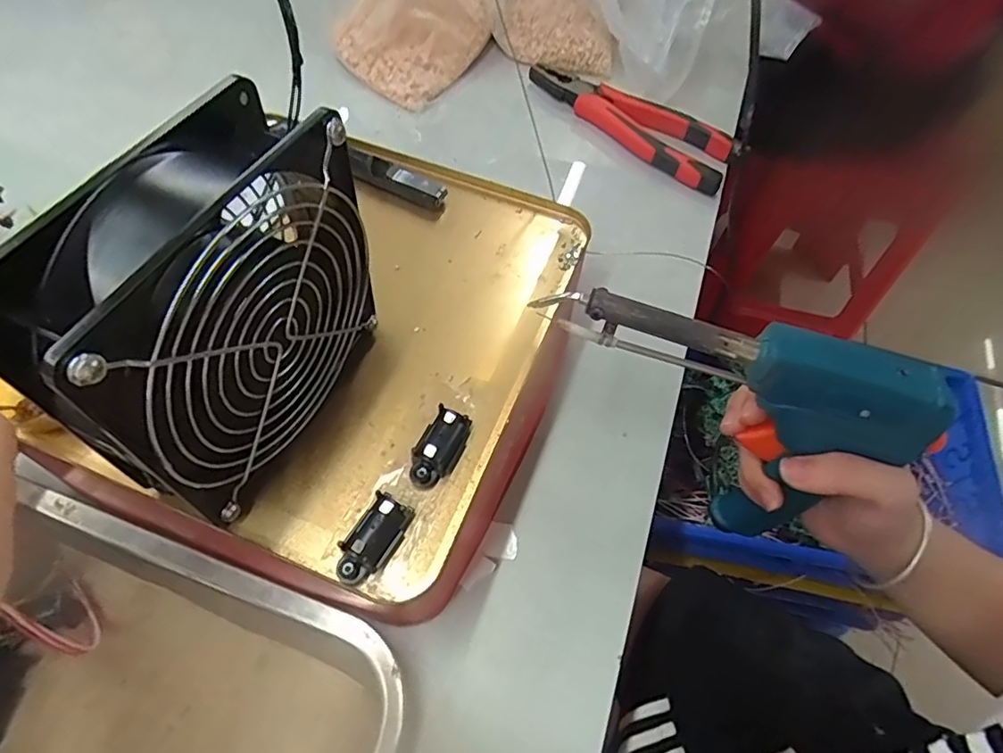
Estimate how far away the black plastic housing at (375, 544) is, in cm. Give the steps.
Edges: (400, 503), (341, 581)
Actual size across the line of sight ≈ 3.9 cm
Size in pixels = √((400 - 341)² + (581 - 503)²) = 98 px
Focal length ≈ 560 px
Depth = focal length · actual size / size in pixels = 560 · 3.9 / 98 = 22.3 cm
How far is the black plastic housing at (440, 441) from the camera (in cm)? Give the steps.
Edges: (460, 413), (416, 486)
Actual size across the line of sight ≈ 3.7 cm
Size in pixels = √((460 - 416)² + (486 - 413)²) = 85 px
Depth = focal length · actual size / size in pixels = 560 · 3.7 / 85 = 24.4 cm
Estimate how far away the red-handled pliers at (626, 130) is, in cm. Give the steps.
Edges: (533, 66), (728, 163)
Actual size across the line of sight ≈ 18.6 cm
Size in pixels = √((728 - 533)² + (163 - 66)²) = 218 px
Depth = focal length · actual size / size in pixels = 560 · 18.6 / 218 = 47.8 cm
